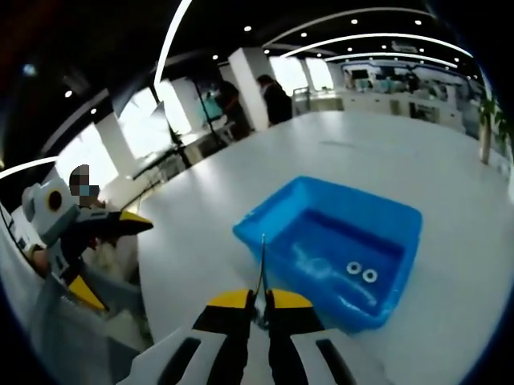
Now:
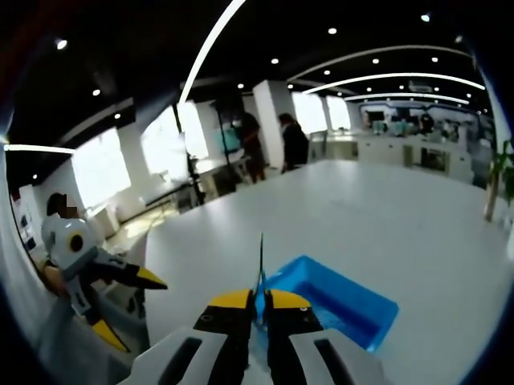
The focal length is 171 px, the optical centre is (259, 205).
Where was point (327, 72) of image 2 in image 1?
[304, 34]
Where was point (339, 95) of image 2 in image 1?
[318, 56]
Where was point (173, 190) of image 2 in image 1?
[157, 159]
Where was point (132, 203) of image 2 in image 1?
[122, 191]
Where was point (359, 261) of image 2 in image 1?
[362, 188]
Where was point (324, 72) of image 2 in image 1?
[301, 35]
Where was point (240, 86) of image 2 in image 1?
[215, 57]
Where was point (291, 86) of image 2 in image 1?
[267, 51]
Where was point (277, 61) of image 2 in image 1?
[250, 28]
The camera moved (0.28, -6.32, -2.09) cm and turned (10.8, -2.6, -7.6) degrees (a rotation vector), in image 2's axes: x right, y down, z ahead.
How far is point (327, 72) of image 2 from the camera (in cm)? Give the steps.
In image 1: (304, 34)
Lens distortion: too large to triangulate
Depth by eye ≈ 311.6 cm
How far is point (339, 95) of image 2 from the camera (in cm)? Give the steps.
In image 1: (318, 56)
Lens distortion: too large to triangulate
Depth by eye ≈ 464.9 cm
